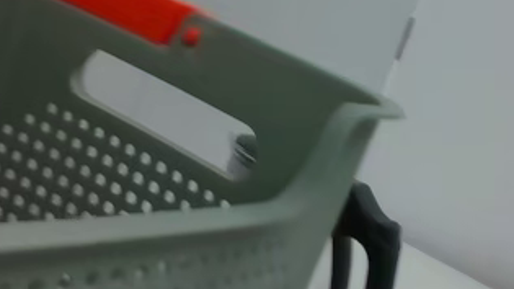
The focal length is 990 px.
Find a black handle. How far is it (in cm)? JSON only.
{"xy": [364, 222], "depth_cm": 56.4}
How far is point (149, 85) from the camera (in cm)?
69.2
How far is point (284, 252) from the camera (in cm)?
35.2
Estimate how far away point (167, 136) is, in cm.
72.4
